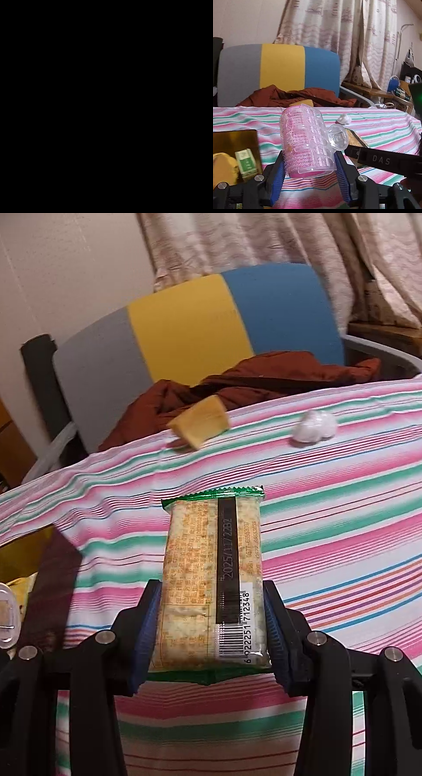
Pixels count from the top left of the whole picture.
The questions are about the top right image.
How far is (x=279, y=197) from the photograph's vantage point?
15.9cm

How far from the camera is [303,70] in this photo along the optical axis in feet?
3.593

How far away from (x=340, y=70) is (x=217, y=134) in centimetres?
136.0

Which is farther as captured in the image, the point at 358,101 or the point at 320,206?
the point at 358,101

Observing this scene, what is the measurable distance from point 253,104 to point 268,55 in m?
0.565

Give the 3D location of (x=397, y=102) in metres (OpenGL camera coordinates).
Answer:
(1.336, 0.067, -1.856)

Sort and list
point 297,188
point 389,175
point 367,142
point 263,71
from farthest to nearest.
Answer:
point 263,71 → point 367,142 → point 389,175 → point 297,188

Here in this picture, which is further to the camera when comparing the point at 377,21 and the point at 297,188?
the point at 377,21

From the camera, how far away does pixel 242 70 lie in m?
0.886

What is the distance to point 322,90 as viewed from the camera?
2.576ft

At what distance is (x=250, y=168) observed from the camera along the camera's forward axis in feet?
0.575

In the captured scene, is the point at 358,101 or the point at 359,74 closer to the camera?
the point at 358,101

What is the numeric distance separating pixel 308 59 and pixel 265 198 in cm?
115.2

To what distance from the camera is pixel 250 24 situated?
976 millimetres

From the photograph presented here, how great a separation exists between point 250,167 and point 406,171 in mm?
223

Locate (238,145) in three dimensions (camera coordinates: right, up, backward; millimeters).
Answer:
(-184, -92, -246)

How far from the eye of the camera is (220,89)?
2.702ft

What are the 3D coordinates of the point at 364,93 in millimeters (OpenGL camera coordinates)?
(486, 122, -1274)

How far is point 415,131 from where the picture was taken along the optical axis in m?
0.463

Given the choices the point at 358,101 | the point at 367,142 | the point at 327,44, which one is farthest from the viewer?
the point at 327,44

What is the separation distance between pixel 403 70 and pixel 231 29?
2.876 metres

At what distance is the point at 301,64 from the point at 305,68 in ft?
0.169

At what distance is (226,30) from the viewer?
2.894 ft
